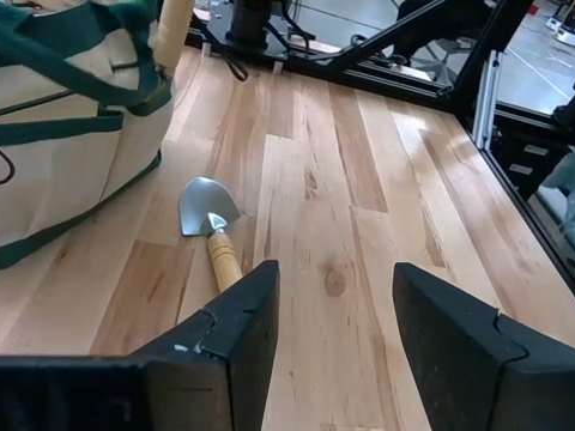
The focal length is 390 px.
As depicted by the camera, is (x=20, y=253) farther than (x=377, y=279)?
No

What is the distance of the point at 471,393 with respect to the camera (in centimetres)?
6.5

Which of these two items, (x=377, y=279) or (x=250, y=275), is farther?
(x=377, y=279)

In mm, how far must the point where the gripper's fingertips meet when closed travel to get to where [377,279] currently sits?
221

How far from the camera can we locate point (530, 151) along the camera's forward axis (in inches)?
26.79

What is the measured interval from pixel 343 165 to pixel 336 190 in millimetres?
52

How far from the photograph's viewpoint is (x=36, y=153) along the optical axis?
207 millimetres

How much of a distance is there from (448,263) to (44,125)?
1.073 feet

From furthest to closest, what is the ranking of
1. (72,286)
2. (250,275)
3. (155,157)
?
(155,157) > (72,286) > (250,275)

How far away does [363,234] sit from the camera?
0.358m

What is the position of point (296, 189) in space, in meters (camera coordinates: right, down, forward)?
(0.009, -0.025, 0.384)

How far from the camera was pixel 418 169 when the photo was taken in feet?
1.559

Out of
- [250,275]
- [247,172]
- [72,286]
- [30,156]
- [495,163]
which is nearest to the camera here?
[250,275]

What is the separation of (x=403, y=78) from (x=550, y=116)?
0.296 meters

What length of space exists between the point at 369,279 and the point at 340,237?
49 millimetres

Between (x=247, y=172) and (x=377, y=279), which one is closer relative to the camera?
(x=377, y=279)

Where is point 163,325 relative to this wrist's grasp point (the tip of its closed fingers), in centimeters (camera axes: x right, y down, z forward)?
(-9.2, 4.9, 13.7)

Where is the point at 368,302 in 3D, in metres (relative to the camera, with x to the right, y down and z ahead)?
(0.063, 0.067, 0.298)

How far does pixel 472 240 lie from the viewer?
15.43 inches

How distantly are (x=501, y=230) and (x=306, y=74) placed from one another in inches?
14.59

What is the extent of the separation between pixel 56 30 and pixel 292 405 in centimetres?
23.4

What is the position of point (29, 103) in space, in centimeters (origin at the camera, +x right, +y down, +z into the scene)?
(-12.6, -5.5, 19.3)

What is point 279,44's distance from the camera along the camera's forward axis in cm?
60.1

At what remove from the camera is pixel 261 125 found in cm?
46.2

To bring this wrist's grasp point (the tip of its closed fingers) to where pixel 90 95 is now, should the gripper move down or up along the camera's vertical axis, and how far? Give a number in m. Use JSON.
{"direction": "up", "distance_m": 0.083}

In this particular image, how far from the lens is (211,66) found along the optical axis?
1.816 ft

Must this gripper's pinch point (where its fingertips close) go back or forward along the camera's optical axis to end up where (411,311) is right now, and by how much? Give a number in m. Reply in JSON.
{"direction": "back", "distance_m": 0.019}
